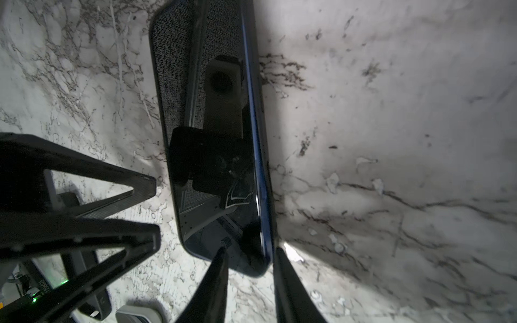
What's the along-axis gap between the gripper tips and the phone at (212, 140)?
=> about 33mm
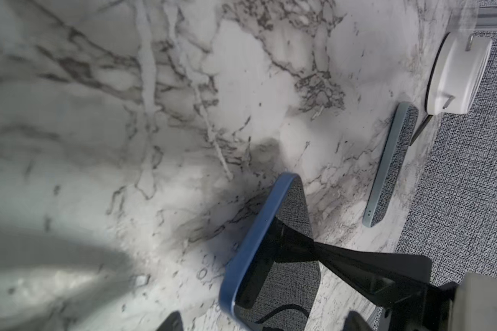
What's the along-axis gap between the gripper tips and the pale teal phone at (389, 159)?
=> about 219mm
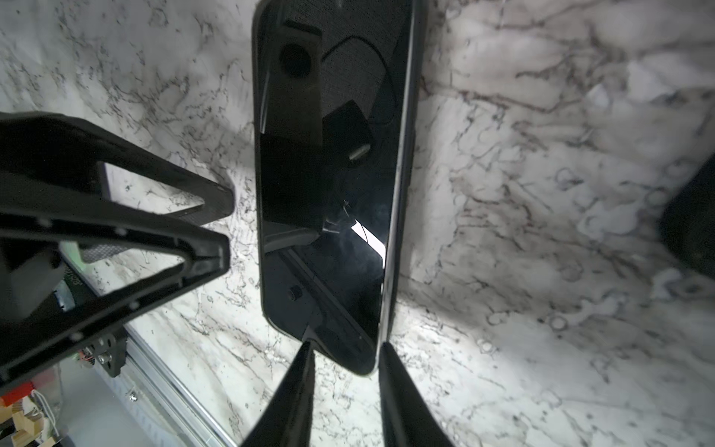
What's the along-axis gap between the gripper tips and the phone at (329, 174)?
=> about 41mm
